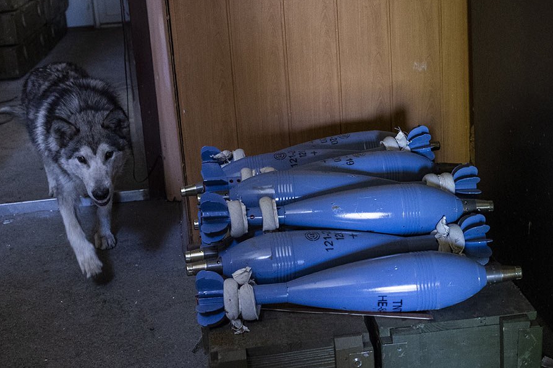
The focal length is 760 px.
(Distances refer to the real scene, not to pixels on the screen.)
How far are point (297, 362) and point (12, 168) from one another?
3.19 m

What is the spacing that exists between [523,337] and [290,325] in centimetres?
59

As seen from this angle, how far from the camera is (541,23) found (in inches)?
87.1

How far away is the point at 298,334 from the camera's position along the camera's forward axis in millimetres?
1941

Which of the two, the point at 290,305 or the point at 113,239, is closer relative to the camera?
the point at 290,305

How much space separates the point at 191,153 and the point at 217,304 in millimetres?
1328

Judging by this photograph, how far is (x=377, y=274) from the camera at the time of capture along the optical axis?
1.94m

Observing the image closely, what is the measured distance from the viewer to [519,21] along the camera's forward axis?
2.39 meters

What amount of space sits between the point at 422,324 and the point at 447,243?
27 centimetres

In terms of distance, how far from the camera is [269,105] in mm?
3127

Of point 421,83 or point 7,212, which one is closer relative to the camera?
point 421,83

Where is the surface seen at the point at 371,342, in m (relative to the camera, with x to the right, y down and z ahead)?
(0.24, 0.40, 1.96)

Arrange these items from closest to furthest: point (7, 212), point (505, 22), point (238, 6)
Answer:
1. point (505, 22)
2. point (238, 6)
3. point (7, 212)

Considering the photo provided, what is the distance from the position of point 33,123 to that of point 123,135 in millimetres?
650

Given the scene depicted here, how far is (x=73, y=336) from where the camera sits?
264cm

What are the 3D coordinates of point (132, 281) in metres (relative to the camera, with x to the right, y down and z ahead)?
(-0.58, 0.39, 3.08)

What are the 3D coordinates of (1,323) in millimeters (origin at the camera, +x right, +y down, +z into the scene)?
(-1005, 512, 2759)

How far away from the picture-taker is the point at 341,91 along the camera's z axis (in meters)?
3.12

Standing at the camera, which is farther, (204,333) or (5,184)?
(5,184)

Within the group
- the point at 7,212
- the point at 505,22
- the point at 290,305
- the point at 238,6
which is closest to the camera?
the point at 290,305

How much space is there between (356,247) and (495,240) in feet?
3.15

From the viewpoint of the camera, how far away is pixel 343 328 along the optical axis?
195 centimetres

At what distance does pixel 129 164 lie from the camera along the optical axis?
474 cm
